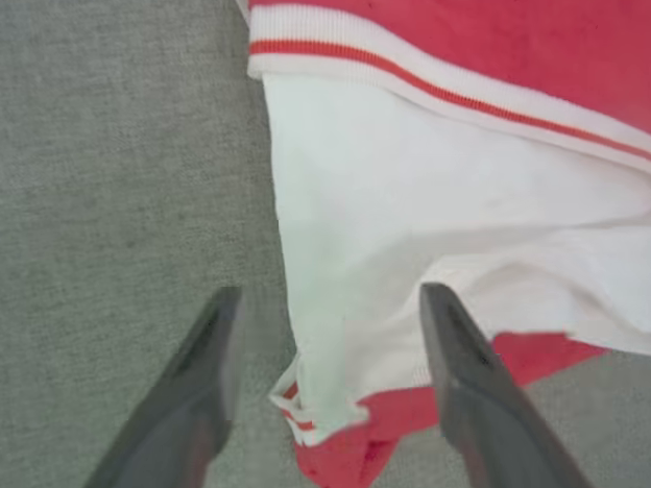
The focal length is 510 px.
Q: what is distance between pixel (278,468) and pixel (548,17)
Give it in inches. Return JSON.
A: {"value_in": 6.5}
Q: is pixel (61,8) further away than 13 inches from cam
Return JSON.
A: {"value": false}
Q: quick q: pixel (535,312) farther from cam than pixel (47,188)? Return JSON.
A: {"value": true}
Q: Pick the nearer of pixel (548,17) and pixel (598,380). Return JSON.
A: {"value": "pixel (548,17)"}
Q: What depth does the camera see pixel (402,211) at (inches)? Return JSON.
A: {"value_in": 6.0}
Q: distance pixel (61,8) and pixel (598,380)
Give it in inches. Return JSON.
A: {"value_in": 8.5}
